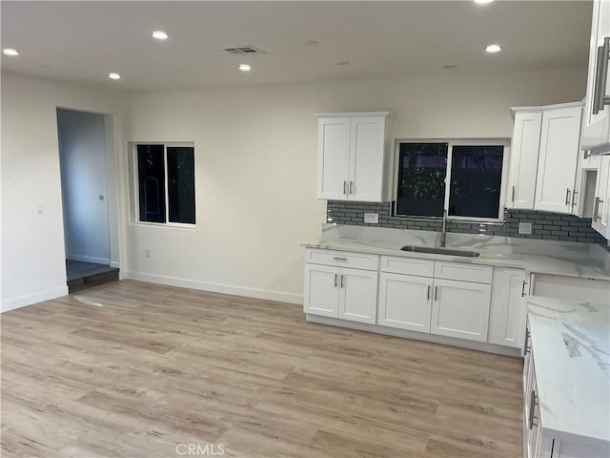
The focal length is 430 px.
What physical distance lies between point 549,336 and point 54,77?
5.51m

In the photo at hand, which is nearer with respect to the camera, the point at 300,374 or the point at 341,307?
the point at 300,374

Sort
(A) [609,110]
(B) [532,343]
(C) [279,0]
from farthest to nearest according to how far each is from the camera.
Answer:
(C) [279,0] → (B) [532,343] → (A) [609,110]

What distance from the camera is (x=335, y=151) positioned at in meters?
4.55

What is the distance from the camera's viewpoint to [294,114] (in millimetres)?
5047

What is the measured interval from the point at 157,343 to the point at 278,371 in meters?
1.29

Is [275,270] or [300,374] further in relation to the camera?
[275,270]

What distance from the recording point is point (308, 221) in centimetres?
513

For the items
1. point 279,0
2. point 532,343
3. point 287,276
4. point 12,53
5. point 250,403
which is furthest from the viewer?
point 287,276

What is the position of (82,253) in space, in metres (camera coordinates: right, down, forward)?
(-3.55, 0.39, 6.82)

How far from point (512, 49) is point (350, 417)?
120 inches

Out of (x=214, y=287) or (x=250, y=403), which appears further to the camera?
(x=214, y=287)

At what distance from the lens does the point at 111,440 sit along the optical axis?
2605 mm

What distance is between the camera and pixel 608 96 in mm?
1271

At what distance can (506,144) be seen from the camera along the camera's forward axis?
433 centimetres

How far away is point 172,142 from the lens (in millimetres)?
5852

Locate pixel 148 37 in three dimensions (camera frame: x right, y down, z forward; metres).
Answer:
(-1.21, -1.47, 3.30)

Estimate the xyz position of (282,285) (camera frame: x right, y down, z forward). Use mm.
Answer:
(-281, 712, 5367)

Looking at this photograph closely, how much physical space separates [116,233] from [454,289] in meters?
4.77

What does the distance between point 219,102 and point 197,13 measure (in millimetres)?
2695

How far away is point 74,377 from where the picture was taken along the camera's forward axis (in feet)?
11.1

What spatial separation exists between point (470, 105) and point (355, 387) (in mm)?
2960

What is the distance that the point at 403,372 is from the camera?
139 inches
